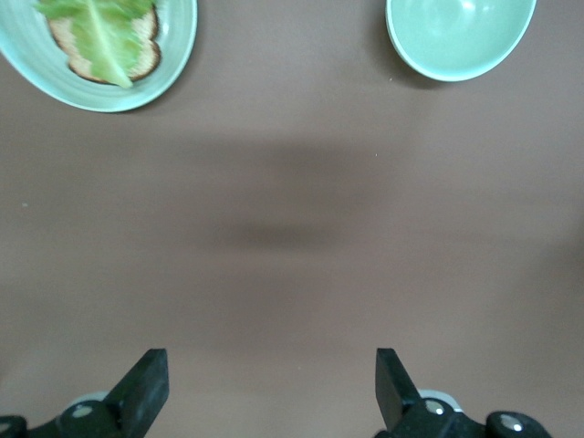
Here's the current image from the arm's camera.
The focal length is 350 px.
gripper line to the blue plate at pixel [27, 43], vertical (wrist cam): up: 22.4 centimeters
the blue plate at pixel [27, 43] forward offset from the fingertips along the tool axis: 20.6 centimeters
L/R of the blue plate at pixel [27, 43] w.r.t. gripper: left
